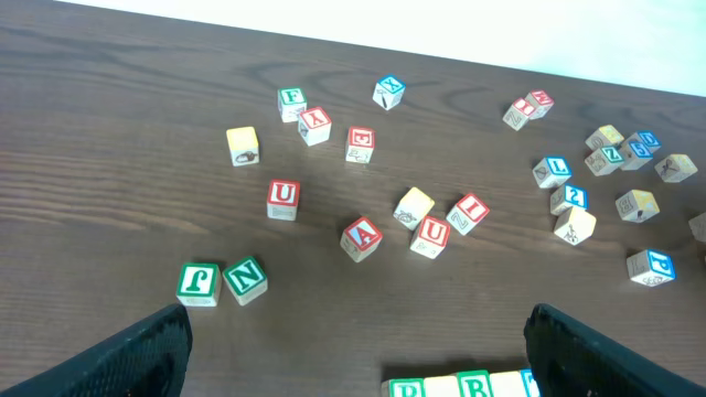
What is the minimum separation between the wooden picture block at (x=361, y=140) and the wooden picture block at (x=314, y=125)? 0.022 m
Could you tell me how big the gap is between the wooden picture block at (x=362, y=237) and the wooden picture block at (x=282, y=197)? 0.052 m
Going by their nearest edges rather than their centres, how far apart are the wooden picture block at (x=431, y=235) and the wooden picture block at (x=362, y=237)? 0.037 m
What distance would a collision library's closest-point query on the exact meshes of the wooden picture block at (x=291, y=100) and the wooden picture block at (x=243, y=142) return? 0.054 m
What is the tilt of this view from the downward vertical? 33°
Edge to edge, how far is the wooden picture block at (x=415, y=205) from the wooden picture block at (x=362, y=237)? 0.043 m
